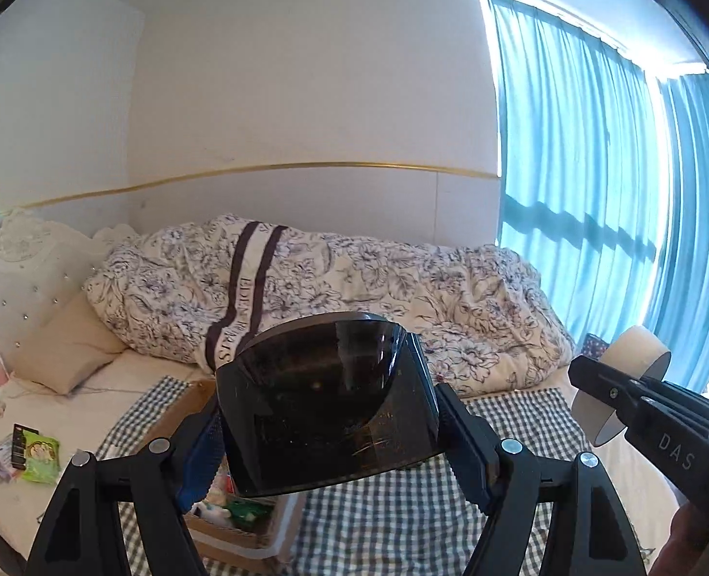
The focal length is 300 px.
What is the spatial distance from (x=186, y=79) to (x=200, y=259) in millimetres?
1182

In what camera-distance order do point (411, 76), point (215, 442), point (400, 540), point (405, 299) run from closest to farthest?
point (215, 442) → point (400, 540) → point (405, 299) → point (411, 76)

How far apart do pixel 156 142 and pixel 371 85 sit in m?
1.206

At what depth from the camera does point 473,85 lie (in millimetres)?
1129

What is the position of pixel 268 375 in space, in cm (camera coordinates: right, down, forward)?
(-2.4, 2.4, 7.8)

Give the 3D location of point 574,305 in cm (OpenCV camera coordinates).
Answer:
(139.5, 8.3, 151.4)

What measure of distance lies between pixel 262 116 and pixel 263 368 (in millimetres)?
1514

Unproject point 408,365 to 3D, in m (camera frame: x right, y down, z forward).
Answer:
(0.017, 0.024, 0.092)

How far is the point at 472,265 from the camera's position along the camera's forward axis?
914 mm

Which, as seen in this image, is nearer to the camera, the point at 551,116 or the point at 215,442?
the point at 215,442

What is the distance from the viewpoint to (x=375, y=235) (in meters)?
1.386

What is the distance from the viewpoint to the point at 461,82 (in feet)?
3.709

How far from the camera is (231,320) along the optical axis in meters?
0.847

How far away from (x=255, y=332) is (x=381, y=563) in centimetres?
66.3

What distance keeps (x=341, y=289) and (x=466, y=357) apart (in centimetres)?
43.2

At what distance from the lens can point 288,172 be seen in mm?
1314

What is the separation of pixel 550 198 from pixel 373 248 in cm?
114.5

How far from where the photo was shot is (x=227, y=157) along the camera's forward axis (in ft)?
4.288

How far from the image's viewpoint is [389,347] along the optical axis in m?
0.091

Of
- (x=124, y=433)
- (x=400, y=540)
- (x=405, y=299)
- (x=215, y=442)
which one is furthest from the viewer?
(x=405, y=299)

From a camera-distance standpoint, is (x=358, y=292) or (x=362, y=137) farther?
(x=362, y=137)

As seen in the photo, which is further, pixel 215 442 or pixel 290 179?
pixel 290 179

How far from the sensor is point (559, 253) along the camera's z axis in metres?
1.418
